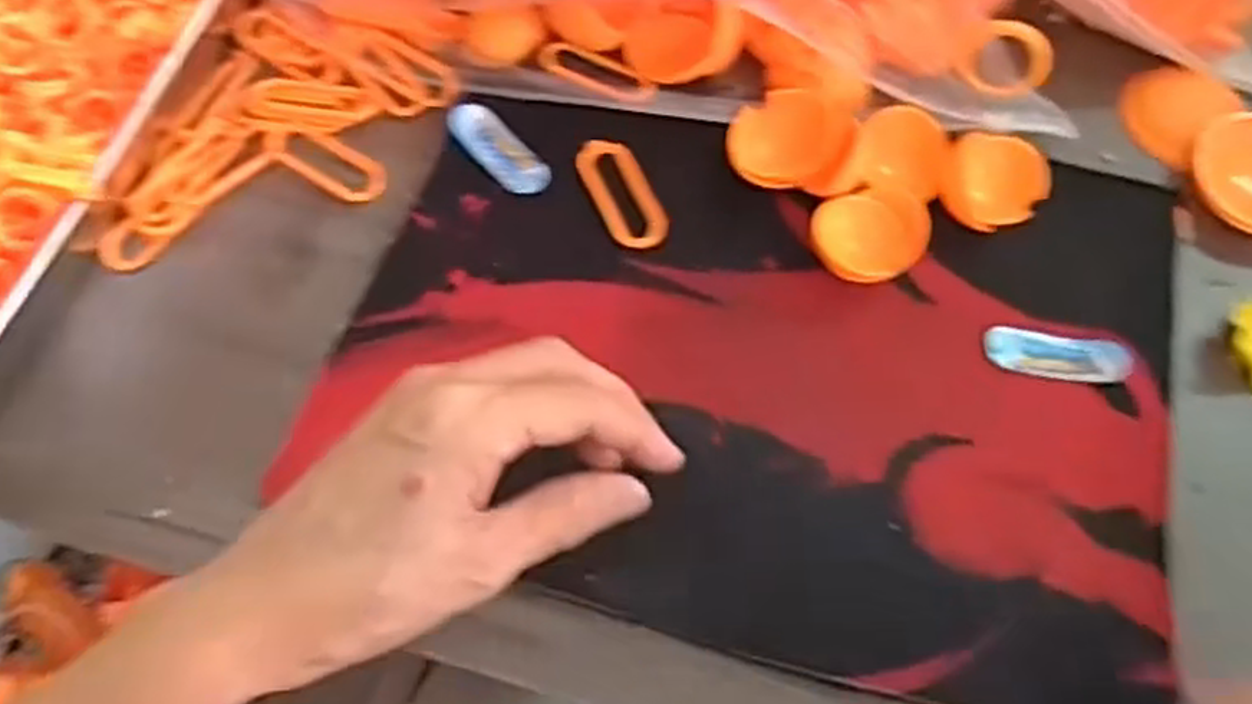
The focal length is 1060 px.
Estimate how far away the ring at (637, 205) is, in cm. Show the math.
Opposite edges: (592, 140), (652, 249)
Real size ≈ 5.4 cm
Size in pixels = sqrt((652 - 592)^2 + (249 - 140)^2) = 124 px
Distance = focal length * real size / size in pixels = 1060 * 5.4 / 124 = 46.2 cm
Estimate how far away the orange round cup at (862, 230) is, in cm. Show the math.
Opposite edges: (809, 234), (931, 234)
Real size ≈ 4.9 cm
Size in pixels = 931 - 809 = 122 px
Distance = focal length * real size / size in pixels = 1060 * 4.9 / 122 = 42.6 cm
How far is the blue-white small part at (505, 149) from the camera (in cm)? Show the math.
Opposite edges: (454, 106), (541, 193)
Real size ≈ 5.4 cm
Size in pixels = sqrt((541 - 454)^2 + (193 - 106)^2) = 123 px
Distance = focal length * real size / size in pixels = 1060 * 5.4 / 123 = 46.5 cm
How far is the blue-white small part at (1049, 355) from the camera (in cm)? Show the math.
Opposite edges: (982, 346), (1134, 366)
Real size ≈ 6.0 cm
Size in pixels = sqrt((1134 - 982)^2 + (366 - 346)^2) = 153 px
Distance = focal length * real size / size in pixels = 1060 * 6.0 / 153 = 41.6 cm
